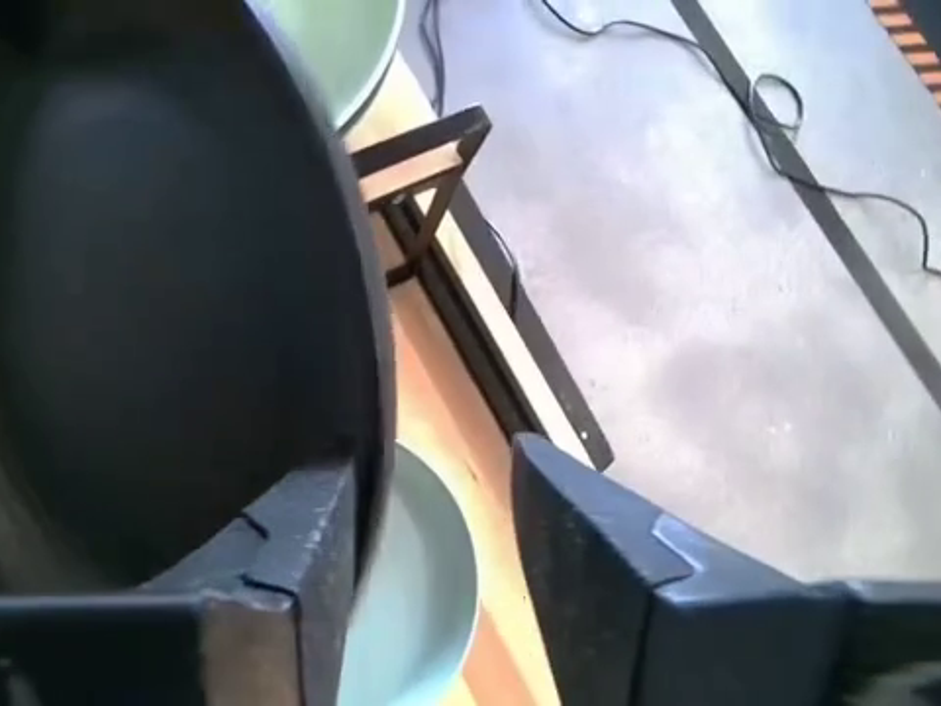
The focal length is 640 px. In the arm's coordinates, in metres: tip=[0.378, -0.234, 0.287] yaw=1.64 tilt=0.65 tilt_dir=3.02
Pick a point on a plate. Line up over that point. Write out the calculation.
Plate: pixel (414, 618)
Where the gripper would land: (328, 512)
Error right in the picture ≈ 0.054 m
Error up in the picture ≈ -0.062 m
Picture right, in the arm's axes = (cos(yaw), sin(yaw)) = (cos(1.64), sin(1.64)) = (-0.069, 0.998)
Picture up, in the arm's axes = (-sin(yaw), cos(yaw)) = (-0.998, -0.069)
Move = error right × picture right + error up × picture up = 0.054 × (-0.069, 0.998) + (-0.062) × (-0.998, -0.069) = (0.058, 0.058) m
Goal = tip + move = (0.378, -0.234) + (0.058, 0.058) = (0.436, -0.176) m
Distance to move = √(0.058² + 0.058²) = 0.082 m
Lined up already (within 0.02 m)? 0.082 ≥ 0.02, so no
